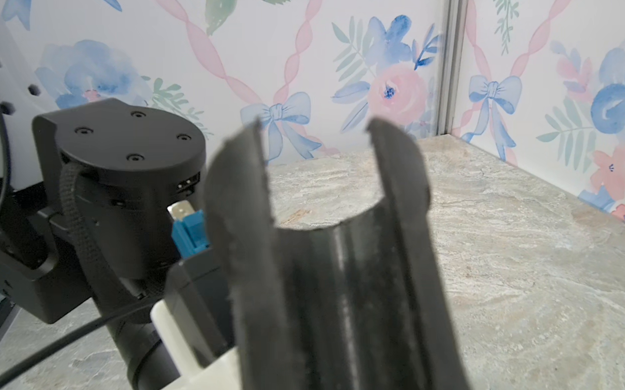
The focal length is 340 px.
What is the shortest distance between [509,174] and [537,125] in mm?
97

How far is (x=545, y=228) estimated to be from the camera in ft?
1.31

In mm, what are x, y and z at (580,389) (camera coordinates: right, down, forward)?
(207, 140, 223)

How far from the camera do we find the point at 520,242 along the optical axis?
38.4 centimetres

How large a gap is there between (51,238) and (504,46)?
695 mm

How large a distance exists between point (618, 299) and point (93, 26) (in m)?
0.76

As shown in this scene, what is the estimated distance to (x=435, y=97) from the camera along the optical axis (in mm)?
777

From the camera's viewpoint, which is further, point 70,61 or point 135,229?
point 70,61

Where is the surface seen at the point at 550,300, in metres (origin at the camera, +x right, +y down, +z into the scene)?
(0.238, 0.098, 0.299)

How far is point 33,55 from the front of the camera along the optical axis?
0.56m

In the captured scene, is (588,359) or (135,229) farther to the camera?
(588,359)

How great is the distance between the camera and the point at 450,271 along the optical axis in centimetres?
35.4

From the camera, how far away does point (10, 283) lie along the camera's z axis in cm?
19.4

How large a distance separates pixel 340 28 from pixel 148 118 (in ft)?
1.89

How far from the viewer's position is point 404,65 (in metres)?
0.73

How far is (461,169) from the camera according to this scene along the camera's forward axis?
0.57 metres

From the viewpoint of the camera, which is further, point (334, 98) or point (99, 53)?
point (334, 98)
